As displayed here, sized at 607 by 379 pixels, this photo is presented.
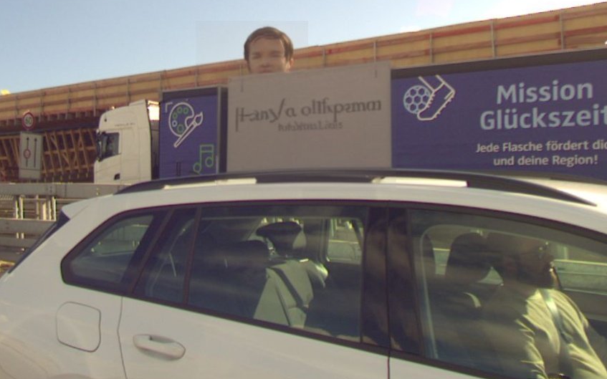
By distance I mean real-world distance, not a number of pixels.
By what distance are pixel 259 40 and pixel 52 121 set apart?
1133cm

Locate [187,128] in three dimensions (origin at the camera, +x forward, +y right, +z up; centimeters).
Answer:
(2084, -340, 175)

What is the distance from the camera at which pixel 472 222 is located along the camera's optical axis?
2.00 m

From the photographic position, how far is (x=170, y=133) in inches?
821

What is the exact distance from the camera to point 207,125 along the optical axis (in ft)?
66.4

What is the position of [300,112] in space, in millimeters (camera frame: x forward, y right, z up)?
(18840, -110, 1941)

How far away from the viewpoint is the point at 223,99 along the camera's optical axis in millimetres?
19951

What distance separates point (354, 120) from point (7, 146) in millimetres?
27450

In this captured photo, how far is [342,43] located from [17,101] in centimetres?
1673

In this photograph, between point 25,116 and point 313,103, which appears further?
point 25,116

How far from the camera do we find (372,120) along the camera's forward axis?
17.9 m

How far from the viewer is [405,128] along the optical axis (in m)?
17.6

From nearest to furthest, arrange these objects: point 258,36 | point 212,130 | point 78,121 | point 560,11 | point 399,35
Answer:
point 212,130, point 560,11, point 399,35, point 258,36, point 78,121

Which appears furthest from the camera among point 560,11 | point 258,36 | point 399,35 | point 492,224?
point 258,36

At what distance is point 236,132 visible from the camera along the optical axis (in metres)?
19.8

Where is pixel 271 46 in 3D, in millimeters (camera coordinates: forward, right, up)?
(25893, -1143, 5005)

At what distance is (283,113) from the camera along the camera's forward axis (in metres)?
19.0

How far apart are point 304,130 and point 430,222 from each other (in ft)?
54.9

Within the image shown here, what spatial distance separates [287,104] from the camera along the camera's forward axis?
1903cm

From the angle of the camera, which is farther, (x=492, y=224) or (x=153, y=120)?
(x=153, y=120)

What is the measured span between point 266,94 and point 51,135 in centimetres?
1967

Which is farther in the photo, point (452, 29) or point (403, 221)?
point (452, 29)

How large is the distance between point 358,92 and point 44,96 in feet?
61.7
